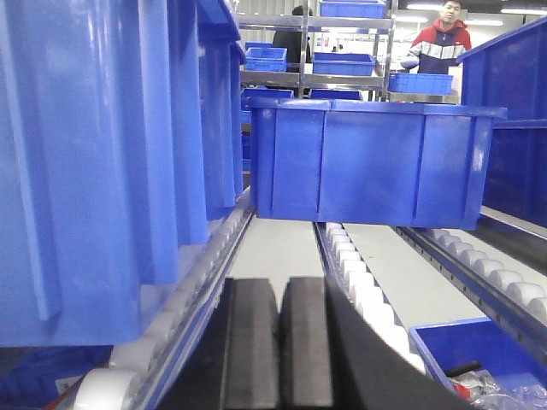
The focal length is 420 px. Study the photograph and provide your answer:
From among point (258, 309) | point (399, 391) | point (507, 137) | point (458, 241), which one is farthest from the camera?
point (507, 137)

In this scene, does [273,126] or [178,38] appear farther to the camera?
[273,126]

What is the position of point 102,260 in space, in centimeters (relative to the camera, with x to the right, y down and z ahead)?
(-7.9, 3.3, 19.9)

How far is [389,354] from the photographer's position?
0.077 meters

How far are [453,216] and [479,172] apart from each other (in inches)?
2.74

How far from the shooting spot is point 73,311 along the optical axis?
0.669ft

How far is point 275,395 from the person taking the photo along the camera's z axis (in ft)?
0.237

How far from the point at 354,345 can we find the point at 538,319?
0.355 metres

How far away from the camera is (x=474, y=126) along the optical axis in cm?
57.5

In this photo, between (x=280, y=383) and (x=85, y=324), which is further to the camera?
(x=85, y=324)

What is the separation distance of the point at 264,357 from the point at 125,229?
0.143 m

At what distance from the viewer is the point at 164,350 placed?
0.914 feet

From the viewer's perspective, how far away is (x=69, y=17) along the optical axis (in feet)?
0.594

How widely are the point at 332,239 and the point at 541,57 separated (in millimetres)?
404

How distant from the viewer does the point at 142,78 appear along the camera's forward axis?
217 millimetres

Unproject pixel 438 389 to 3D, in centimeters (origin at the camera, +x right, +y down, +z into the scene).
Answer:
(2.6, 3.1, 6.6)

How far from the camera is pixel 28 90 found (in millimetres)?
185
